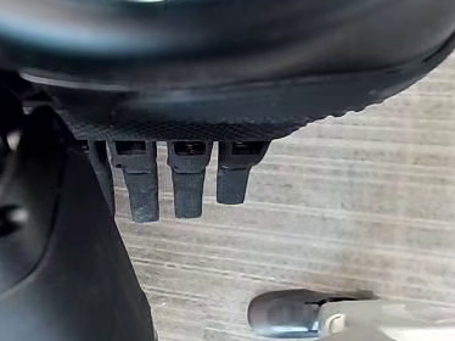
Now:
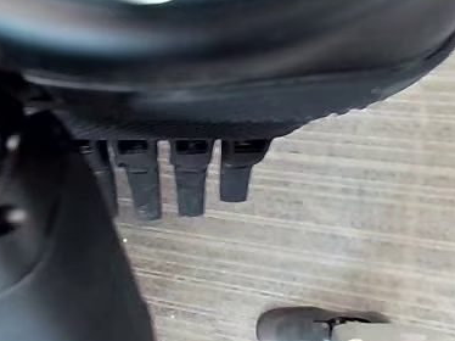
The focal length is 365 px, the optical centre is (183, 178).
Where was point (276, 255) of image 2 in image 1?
[267, 239]
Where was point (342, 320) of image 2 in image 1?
[332, 301]
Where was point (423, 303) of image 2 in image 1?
[414, 283]
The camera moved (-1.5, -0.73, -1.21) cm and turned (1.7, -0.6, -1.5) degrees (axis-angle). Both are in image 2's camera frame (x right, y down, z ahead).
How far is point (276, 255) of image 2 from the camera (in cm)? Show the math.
In image 1: (267, 239)
Lens distortion: small
Corrected for the turn = (267, 239) rotated by (-1.7, 0.6, 1.5) degrees = (270, 253)
Shift in x = 270 - 276 = -6 px, too small to triangulate
Estimated depth ~ 65.6 cm
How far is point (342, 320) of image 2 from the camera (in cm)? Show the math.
In image 1: (332, 301)
Lens distortion: small
Corrected for the turn = (332, 301) rotated by (-1.7, 0.6, 1.5) degrees = (335, 318)
Shift in x = 335 - 342 = -7 px, too small to triangulate
Estimated depth ~ 59.2 cm
